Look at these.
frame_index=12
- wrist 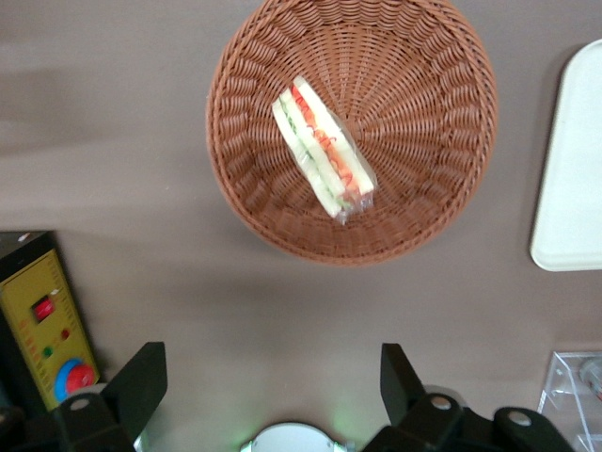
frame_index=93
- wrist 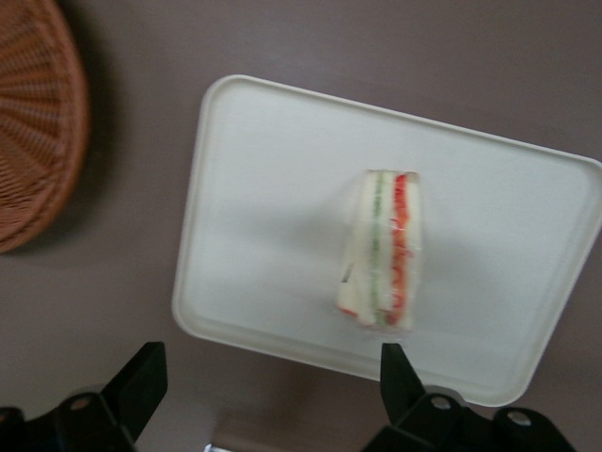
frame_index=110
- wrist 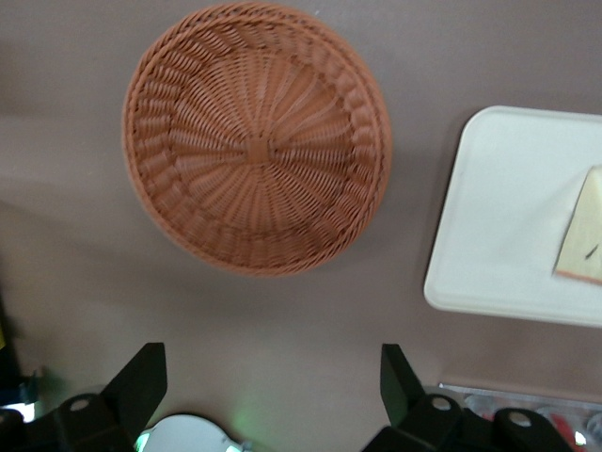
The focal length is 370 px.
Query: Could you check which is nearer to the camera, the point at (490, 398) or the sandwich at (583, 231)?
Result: sandwich at (583, 231)
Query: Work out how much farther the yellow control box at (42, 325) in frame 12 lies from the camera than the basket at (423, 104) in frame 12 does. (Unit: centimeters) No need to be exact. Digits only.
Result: 7
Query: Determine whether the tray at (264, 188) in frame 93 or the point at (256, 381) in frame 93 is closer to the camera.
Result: tray at (264, 188) in frame 93
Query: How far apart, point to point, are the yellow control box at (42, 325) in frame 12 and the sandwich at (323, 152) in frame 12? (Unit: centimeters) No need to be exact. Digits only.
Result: 42
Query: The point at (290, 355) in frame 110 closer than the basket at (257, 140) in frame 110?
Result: nope
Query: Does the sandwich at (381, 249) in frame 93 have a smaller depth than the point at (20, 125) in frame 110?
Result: yep
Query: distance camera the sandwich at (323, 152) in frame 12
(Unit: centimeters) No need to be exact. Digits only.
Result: 33
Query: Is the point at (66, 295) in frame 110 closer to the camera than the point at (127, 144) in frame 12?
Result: nope
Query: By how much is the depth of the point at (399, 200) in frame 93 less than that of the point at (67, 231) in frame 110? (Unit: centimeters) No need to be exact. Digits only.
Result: 19
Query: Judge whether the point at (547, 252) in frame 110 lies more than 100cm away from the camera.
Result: nope
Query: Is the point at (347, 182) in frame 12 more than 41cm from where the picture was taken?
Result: nope
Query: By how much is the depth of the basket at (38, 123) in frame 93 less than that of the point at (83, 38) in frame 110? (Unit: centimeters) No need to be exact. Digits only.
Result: 7
